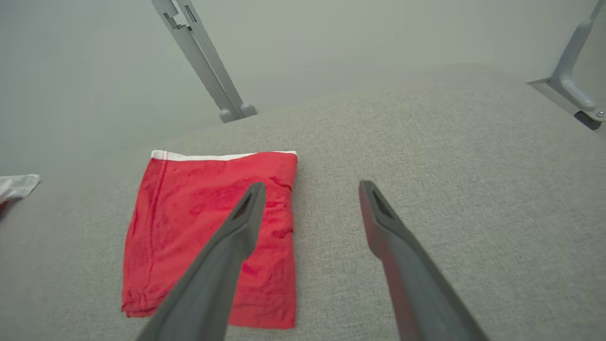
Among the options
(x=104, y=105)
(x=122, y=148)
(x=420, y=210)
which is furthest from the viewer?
(x=122, y=148)

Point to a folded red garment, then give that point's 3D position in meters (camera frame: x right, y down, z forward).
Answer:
(189, 227), at (-0.106, 0.054, 0.220)

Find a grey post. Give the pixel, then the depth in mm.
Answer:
[204, 56], 589 mm

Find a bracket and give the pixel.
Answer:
(567, 80)

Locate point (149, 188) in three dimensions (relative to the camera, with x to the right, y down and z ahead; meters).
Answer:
(-0.157, 0.020, 0.239)

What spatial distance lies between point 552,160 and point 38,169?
1.381 meters

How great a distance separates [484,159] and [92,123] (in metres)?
0.974

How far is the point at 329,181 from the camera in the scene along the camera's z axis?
262 millimetres

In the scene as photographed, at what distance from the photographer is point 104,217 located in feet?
1.031

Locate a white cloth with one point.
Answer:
(16, 185)

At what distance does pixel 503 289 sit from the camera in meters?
0.167

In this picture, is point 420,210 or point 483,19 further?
point 483,19

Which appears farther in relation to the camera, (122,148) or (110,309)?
(122,148)

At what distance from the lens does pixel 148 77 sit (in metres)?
0.617

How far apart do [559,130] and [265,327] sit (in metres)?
0.354

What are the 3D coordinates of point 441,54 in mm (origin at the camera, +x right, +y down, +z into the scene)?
(369, -304, 610)

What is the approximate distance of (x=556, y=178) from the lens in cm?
20.8

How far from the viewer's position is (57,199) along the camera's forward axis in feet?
1.252

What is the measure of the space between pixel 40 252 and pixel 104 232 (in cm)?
11.2

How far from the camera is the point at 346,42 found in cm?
58.1

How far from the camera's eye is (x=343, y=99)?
0.373 m
